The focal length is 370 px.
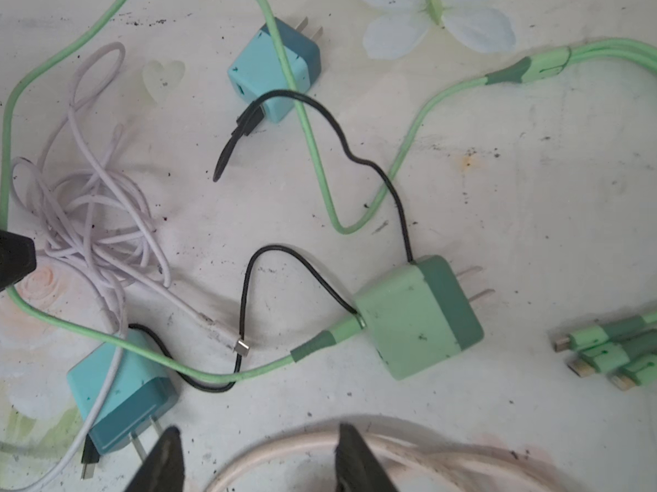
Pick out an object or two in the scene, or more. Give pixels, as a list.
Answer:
- black cable (321, 280)

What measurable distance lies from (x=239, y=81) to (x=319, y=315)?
138 millimetres

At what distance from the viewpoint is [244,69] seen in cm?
21.6

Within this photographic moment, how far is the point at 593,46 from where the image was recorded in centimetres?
23.0

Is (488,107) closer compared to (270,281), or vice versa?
(270,281)

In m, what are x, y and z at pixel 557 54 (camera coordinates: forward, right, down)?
(0.227, 0.121, -0.098)

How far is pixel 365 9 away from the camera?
9.98 inches

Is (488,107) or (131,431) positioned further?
(488,107)

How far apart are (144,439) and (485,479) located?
173 mm

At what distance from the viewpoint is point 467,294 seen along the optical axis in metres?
0.211

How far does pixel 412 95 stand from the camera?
238 mm

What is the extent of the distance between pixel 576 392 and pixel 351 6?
9.56 inches

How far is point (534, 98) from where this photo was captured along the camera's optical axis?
0.774ft

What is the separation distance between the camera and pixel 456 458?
19.0cm

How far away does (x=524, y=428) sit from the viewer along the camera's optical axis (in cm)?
19.7

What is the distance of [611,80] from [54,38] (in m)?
0.379

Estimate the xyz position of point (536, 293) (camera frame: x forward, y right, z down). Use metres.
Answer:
(0.211, 0.101, 0.022)
